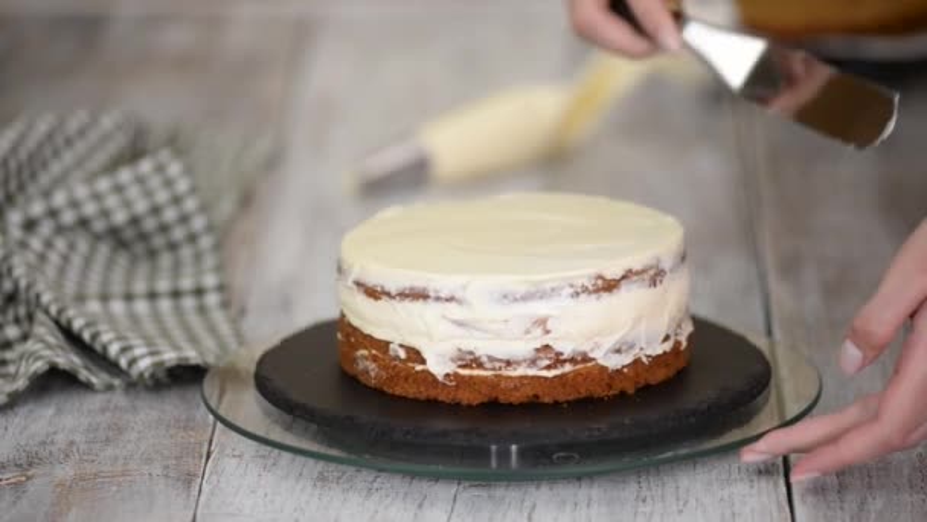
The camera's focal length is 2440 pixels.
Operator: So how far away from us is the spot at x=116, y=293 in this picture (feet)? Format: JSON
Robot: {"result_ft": 5.1}
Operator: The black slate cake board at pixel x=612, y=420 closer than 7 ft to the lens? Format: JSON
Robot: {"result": true}
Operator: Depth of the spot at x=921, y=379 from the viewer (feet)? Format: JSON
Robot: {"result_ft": 3.7}
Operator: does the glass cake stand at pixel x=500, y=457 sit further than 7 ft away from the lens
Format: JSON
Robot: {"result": false}
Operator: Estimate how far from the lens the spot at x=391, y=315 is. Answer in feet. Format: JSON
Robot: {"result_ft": 4.0}
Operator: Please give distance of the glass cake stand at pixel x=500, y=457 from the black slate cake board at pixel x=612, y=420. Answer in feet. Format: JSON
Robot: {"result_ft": 0.2}
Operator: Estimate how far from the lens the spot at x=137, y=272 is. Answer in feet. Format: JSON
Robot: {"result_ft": 5.3}
